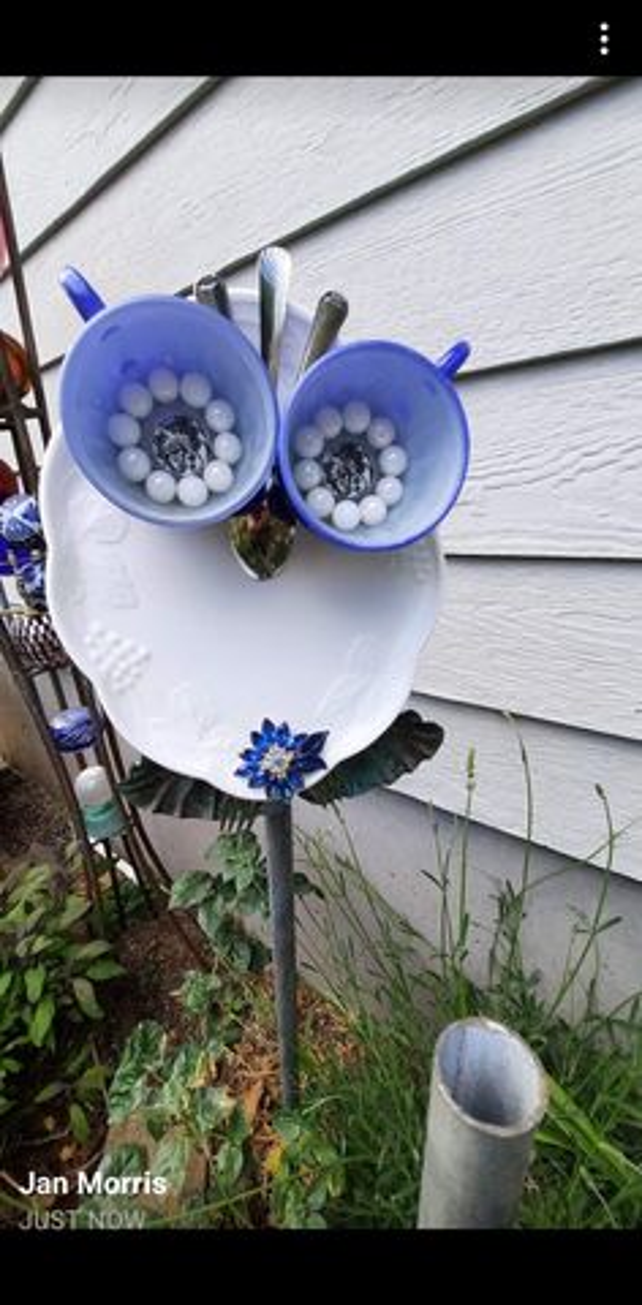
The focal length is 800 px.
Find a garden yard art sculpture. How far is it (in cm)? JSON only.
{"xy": [221, 610], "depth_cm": 46.8}
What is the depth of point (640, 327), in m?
0.605
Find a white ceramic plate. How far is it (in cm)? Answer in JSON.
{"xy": [232, 623], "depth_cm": 46.9}
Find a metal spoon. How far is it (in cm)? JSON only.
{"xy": [273, 507], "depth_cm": 45.3}
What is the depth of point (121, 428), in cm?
42.4
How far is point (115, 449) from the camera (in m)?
0.426
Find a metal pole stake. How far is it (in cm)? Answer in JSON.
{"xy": [284, 942], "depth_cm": 61.3}
